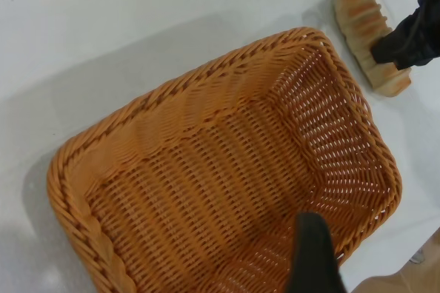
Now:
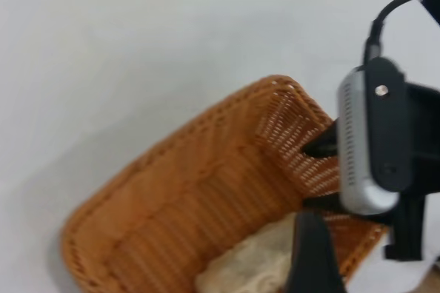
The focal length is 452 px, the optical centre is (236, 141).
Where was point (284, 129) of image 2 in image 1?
[302, 88]
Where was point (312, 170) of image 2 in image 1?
[323, 138]
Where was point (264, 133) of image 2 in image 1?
[279, 90]
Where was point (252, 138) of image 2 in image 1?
[265, 93]
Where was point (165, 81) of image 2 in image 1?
[181, 11]
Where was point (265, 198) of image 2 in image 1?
[268, 159]
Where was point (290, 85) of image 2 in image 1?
[321, 42]
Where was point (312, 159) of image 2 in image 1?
[325, 126]
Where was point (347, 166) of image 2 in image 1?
moved
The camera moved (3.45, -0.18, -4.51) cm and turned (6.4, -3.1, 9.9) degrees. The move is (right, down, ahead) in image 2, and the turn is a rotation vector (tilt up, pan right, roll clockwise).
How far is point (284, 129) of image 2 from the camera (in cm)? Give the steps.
In image 1: (302, 88)
Lens distortion: small
Without the rotation = (302, 88) rotated by (-6.4, 3.1, -9.9) degrees = (321, 126)
Parallax in x = 321 − 284 = 37 px
Pixels from centre = 321 − 236 = 85 px
Depth = (focal length × move right − pixels from centre × move ahead) / parallax = (452 × 3.45 − 85 × (-4.51)) / 37 = (1559.4 − (-383.35)) / 37 = 1942.75 / 37 = 52.5 cm
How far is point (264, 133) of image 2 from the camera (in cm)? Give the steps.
In image 1: (279, 90)
Lens distortion: small
Without the rotation = (279, 90) rotated by (-6.4, 3.1, -9.9) degrees = (298, 132)
Parallax in x = 298 − 264 = 34 px
Pixels from centre = 298 − 236 = 62 px
Depth = (focal length × move right − pixels from centre × move ahead) / parallax = (452 × 3.45 − 62 × (-4.51)) / 34 = (1559.4 − (-279.62)) / 34 = 1839.02 / 34 = 54.1 cm
